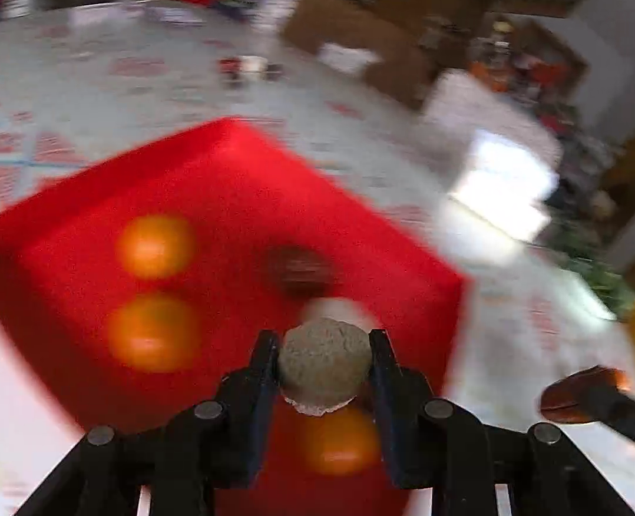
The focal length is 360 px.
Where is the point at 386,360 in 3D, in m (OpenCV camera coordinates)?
(0.019, 0.029, 0.099)

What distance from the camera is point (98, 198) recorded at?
0.192 meters

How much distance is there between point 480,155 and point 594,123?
15.631 ft

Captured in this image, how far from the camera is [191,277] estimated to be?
19.6cm

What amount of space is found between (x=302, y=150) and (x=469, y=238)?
20.9cm

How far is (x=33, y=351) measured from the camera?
12.5 cm

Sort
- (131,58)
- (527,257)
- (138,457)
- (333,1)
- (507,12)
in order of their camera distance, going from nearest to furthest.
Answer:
1. (138,457)
2. (131,58)
3. (527,257)
4. (333,1)
5. (507,12)

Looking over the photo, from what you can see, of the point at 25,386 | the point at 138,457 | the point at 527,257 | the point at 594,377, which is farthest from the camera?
the point at 527,257

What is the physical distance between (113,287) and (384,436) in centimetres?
15.4

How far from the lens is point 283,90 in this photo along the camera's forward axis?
0.453 meters

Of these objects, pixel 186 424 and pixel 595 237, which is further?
pixel 595 237

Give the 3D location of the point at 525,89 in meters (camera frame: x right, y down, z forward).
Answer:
(1.744, -1.402, 2.437)

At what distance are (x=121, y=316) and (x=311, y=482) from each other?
0.112m

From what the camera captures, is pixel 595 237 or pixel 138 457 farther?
pixel 595 237

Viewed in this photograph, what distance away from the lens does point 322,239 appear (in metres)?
0.267

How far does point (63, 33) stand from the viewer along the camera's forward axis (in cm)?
34.5

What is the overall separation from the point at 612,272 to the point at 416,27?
3477 millimetres

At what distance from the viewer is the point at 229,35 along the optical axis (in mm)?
566

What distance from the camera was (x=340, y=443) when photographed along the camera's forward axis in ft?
0.453

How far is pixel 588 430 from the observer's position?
24.7 centimetres

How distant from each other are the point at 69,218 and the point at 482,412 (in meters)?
0.294

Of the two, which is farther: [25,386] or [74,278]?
[74,278]

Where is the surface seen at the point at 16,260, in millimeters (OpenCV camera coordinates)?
(-162, 3, 146)
